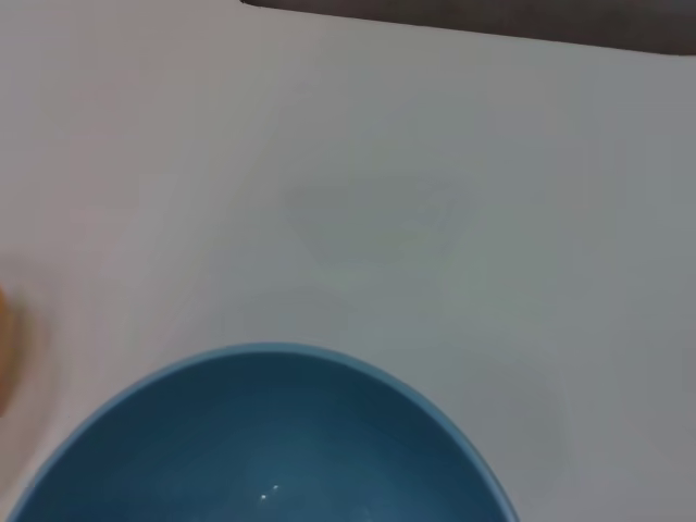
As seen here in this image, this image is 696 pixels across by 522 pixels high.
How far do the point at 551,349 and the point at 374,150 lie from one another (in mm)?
177

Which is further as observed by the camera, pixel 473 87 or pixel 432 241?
pixel 473 87

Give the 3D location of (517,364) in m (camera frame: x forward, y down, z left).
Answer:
(0.318, 0.049, -0.078)

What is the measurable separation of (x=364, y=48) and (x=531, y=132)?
0.15m

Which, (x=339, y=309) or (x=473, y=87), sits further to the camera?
(x=473, y=87)

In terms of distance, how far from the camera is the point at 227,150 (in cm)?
44.8

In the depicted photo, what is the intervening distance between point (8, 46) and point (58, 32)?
0.04 metres

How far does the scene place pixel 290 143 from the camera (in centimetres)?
44.3

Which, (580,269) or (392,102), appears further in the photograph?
(392,102)

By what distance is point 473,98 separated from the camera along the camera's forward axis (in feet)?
1.46

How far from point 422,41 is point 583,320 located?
0.26 m

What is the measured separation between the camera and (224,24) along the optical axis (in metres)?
0.55

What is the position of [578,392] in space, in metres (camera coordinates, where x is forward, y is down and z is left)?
(0.305, 0.060, -0.102)

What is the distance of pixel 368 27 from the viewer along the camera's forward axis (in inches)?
20.26

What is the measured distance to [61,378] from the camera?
35.2 centimetres

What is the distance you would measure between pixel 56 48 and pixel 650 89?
470 mm

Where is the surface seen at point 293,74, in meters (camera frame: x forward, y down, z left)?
(0.491, -0.140, 0.046)

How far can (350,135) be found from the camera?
439mm

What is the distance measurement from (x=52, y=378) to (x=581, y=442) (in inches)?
10.52

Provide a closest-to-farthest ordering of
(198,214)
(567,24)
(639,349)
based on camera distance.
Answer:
(639,349)
(198,214)
(567,24)

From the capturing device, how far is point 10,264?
0.41 m

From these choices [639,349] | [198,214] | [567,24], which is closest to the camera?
[639,349]

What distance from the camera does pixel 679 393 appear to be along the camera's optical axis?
298mm
